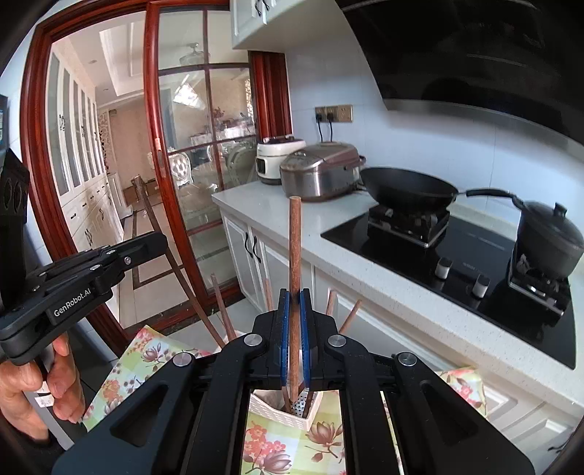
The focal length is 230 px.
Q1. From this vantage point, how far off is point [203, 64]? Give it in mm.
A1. Around 931 mm

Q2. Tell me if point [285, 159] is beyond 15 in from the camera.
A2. Yep

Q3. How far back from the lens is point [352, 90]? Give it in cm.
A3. Around 87.1 cm

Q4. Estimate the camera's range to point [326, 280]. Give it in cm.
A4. Around 60.6 cm

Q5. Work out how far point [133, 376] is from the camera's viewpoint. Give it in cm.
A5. Around 34.0 cm

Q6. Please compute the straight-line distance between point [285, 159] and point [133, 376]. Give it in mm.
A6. Around 912 mm

